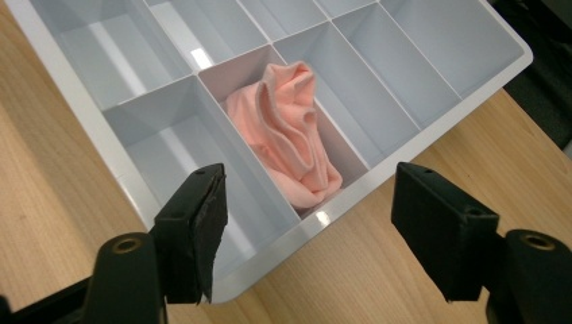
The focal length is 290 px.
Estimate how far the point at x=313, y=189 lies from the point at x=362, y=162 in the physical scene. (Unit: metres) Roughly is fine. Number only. 0.04
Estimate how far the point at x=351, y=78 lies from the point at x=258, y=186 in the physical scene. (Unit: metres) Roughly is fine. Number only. 0.12
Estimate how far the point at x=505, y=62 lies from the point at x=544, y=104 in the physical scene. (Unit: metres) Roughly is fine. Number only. 1.56
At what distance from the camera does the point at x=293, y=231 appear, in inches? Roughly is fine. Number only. 5
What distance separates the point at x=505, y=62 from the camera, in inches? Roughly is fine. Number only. 10
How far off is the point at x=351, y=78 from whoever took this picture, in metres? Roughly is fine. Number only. 0.24
